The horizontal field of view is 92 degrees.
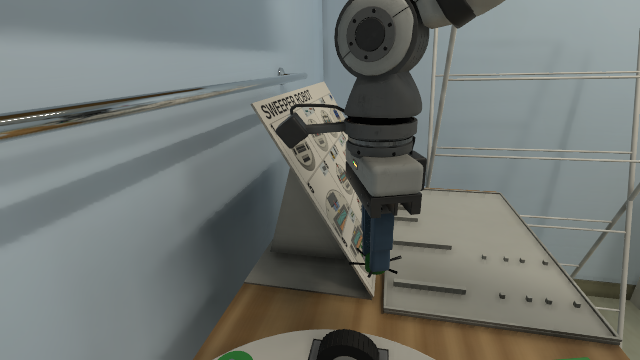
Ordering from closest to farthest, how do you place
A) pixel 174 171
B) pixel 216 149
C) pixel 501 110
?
pixel 174 171, pixel 216 149, pixel 501 110

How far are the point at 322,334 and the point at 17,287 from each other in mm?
270

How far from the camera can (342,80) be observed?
142.1 centimetres

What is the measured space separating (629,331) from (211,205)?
180.1 cm

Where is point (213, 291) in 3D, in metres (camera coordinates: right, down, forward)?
(-0.201, 0.211, 0.584)

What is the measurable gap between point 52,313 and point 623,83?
1.77 meters

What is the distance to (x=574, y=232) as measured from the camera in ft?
4.72

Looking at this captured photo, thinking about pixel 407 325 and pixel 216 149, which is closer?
pixel 407 325

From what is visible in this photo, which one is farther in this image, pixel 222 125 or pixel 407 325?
pixel 222 125

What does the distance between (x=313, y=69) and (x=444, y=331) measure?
1.09 m

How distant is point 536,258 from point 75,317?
0.62 metres

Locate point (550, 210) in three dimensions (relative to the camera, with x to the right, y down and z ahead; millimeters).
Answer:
(1064, 141, 1427)

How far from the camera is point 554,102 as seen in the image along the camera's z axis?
4.177ft

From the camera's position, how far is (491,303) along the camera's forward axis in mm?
406

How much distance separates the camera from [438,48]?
1.29 m

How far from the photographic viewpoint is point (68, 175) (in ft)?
1.00

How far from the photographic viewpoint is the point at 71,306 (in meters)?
0.32

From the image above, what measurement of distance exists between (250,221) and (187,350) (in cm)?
29.0

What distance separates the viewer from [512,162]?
1389 millimetres

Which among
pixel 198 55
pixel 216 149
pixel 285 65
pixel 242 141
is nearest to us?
pixel 198 55

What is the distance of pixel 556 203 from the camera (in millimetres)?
1411

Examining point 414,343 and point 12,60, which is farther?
point 414,343

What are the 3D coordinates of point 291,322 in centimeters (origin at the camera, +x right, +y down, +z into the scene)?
(-3.6, 18.1, 39.3)
